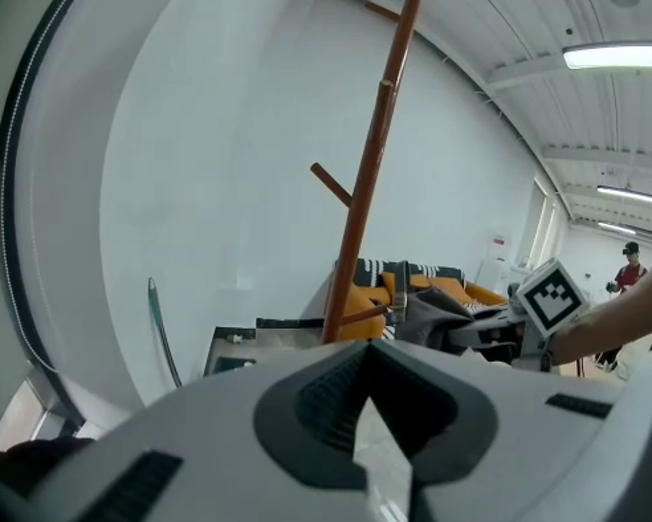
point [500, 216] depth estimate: 185 centimetres.
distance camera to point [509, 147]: 156 centimetres.
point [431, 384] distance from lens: 6 centimetres.
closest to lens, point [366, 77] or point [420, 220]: Point [366, 77].
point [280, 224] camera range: 123 centimetres.
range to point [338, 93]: 102 centimetres.
